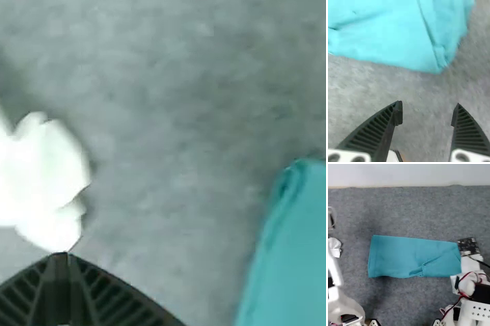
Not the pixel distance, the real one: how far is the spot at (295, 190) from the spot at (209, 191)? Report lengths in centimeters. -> Approx. 4.5 cm
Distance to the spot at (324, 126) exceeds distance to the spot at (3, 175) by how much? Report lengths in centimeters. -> Approx. 6.6 cm
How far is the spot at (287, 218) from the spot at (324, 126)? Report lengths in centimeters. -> Approx. 5.4 cm
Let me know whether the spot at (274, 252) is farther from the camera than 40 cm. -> No
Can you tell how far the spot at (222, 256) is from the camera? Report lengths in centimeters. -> Approx. 26.4 cm
